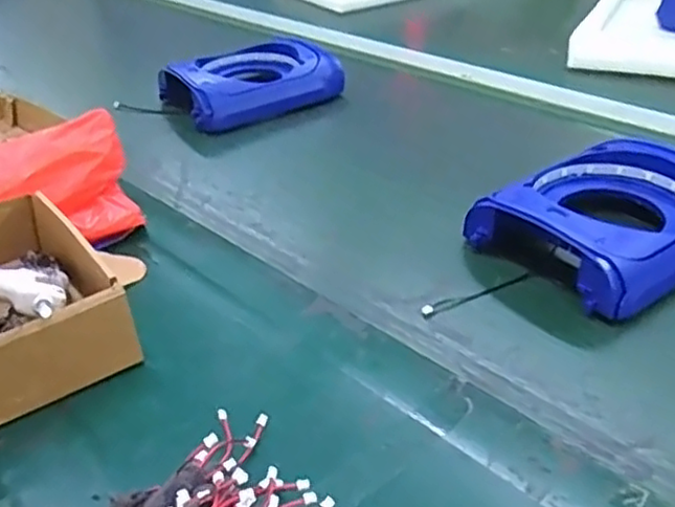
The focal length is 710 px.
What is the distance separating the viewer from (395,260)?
0.659 metres

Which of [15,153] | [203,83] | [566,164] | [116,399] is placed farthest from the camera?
[203,83]

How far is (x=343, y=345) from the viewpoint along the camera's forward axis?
1.793ft

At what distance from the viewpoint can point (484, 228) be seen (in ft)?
2.104

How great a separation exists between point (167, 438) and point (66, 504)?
7.3cm

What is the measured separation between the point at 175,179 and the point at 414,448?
447 mm

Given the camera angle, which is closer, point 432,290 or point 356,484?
point 356,484

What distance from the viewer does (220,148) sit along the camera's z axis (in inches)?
34.29

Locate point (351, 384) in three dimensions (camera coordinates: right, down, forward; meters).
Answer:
(0.010, 0.094, 0.509)

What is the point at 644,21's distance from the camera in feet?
3.437

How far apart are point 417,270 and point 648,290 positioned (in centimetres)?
18.9

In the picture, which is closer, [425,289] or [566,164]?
[425,289]

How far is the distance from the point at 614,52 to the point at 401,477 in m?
0.730

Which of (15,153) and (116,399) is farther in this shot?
(15,153)

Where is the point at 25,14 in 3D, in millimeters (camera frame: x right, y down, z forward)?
(-698, -535, 1557)

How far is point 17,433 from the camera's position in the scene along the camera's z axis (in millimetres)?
483

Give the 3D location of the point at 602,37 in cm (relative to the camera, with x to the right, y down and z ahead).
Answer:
(36.0, -29.4, 97.9)

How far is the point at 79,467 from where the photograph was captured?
1.496 feet

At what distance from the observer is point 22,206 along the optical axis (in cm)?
61.5

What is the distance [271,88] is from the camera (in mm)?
903

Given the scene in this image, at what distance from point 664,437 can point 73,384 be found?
41.1 cm

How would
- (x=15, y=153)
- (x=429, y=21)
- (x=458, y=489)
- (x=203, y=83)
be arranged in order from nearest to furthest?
(x=458, y=489), (x=15, y=153), (x=203, y=83), (x=429, y=21)

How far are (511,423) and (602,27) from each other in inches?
28.91
